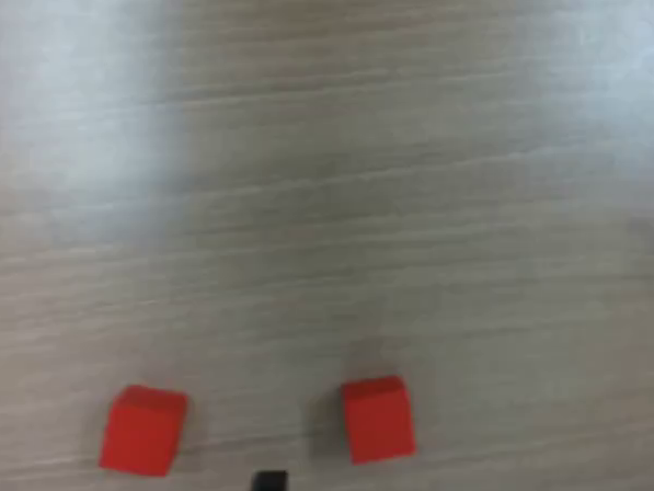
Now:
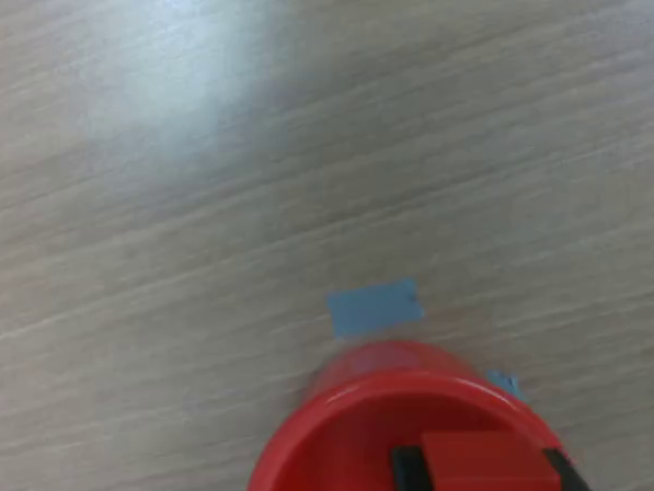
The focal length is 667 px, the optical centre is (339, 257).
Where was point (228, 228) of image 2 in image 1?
out of view
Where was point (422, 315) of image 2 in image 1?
out of view
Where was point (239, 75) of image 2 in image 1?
out of view
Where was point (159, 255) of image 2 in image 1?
out of view
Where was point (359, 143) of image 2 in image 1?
out of view
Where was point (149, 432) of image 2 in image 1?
out of view
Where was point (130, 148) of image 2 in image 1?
out of view
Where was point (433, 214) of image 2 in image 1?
out of view
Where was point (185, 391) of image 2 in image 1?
out of view
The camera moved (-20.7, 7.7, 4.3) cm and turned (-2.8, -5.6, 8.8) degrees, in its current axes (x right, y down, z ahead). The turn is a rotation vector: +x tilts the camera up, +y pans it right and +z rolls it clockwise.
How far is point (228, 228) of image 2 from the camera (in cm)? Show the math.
In image 1: out of view, so can't triangulate
Estimated depth ≈ 25.1 cm
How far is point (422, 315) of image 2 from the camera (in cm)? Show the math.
In image 1: out of view, so can't triangulate
Estimated depth ≈ 25.3 cm
